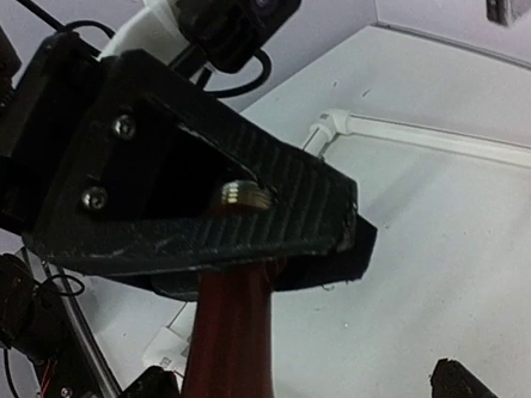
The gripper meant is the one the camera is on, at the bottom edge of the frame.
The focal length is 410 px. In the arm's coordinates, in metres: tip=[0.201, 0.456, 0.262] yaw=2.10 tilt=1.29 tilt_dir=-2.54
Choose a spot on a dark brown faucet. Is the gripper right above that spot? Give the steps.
Dark brown faucet: pixel (227, 360)
Where the gripper would land: below the picture
Offset right in the picture ~ -0.013 m
Offset up in the picture ~ 0.000 m
Picture right, in the arm's axes = (cos(yaw), sin(yaw)) = (cos(2.10), sin(2.10)) = (-0.505, 0.863)
Picture up, in the arm's axes = (-sin(yaw), cos(yaw)) = (-0.863, -0.505)
Move = offset right * picture right + offset up * picture up = -0.013 * (-0.505, 0.863) + 0.000 * (-0.863, -0.505) = (0.007, -0.011) m
New position = tip + move = (0.201, 0.456) + (0.007, -0.011) = (0.208, 0.445) m
Length of the move = sqrt(0.007**2 + (-0.011)**2) = 0.013 m
Lined up (within 0.02 m)? 0.013 < 0.02, so yes
